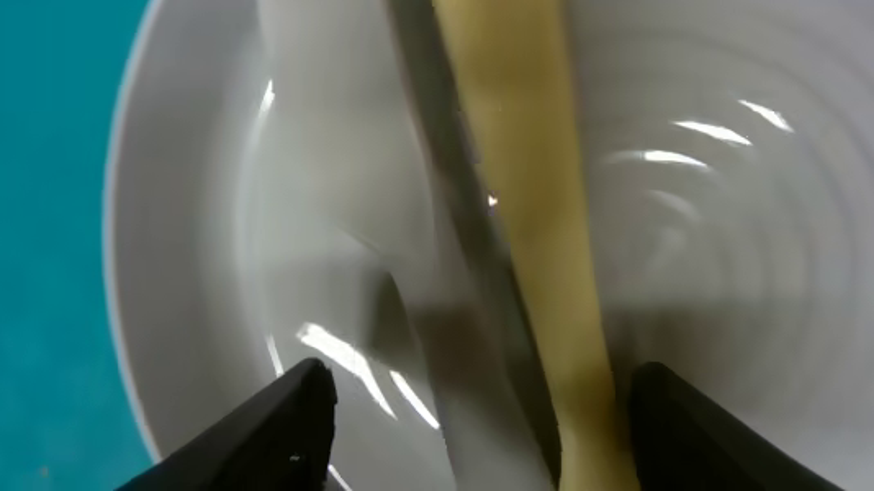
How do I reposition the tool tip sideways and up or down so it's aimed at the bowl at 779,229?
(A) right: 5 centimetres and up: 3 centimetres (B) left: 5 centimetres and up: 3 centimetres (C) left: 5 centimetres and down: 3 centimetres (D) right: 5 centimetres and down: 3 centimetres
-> (A) right: 5 centimetres and up: 3 centimetres
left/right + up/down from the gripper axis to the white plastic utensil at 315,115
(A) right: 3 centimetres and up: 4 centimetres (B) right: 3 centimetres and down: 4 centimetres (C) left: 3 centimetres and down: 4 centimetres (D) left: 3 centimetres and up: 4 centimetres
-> (D) left: 3 centimetres and up: 4 centimetres
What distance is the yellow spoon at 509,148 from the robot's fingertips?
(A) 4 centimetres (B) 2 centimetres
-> (A) 4 centimetres
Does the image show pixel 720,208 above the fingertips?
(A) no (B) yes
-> (B) yes
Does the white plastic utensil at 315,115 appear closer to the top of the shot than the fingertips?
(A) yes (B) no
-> (A) yes
